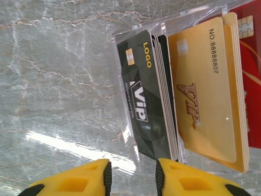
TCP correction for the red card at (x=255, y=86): Right: 7.1 centimeters, up: 3.8 centimeters.
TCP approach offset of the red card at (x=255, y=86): 2.4 centimeters.
